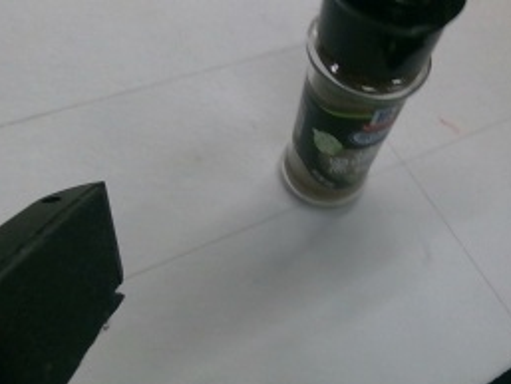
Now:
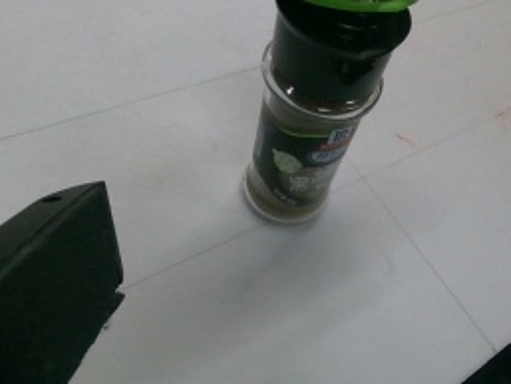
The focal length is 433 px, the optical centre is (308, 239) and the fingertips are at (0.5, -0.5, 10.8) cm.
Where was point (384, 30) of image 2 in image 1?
[437, 5]
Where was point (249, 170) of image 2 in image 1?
[288, 150]
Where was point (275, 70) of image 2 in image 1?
[320, 47]
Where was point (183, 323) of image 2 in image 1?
[215, 301]
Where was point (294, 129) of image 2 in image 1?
[336, 109]
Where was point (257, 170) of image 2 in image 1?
[296, 150]
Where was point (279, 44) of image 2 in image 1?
[326, 19]
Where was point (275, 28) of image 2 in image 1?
[322, 2]
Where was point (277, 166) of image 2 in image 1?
[317, 146]
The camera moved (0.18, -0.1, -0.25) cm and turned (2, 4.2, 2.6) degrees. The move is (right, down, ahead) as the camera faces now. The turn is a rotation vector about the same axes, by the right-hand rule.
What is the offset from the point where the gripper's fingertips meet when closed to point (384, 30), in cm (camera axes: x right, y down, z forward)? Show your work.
Match in image 1: (437, 5)
Lens distortion: small
Without the rotation = (437, 5) rotated by (-2, -4.2, -2.6) degrees = (391, 23)
Disparity in x = 391 − 384 = 7 px, too small to triangulate
Estimated depth ≈ 12.0 cm
Right of the camera = (x − centre x) × depth / focal length = (384 − 308) × 12.0 / 433 = 2.1 cm
Down from the camera = (y − centre y) × depth / focal length = (30 − 239) × 12.0 / 433 = -5.8 cm
Offset = (right, down, depth) − fingertips = (2.1, -5.8, 12.0) − (0.5, -0.5, 10.8) = (1.6, -5.3, 1.2) cm
Is that point where the fingertips would close? no
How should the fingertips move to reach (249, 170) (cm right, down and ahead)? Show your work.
Match in image 1: (288, 150)
Lens distortion: small
Without the rotation = (288, 150) rotated by (-2, -4.2, -2.6) degrees = (253, 167)
Disparity in x = 253 − 249 = 4 px, too small to triangulate
Estimated depth ≈ 19.6 cm
Right of the camera = (x − centre x) × depth / focal length = (249 − 308) × 19.6 / 433 = -2.7 cm
Down from the camera = (y − centre y) × depth / focal length = (170 − 239) × 19.6 / 433 = -3.1 cm
Offset = (right, down, depth) − fingertips = (-2.7, -3.1, 19.6) − (0.5, -0.5, 10.8) = (-3.2, -2.6, 8.8) cm
Is that point where the fingertips would close? no
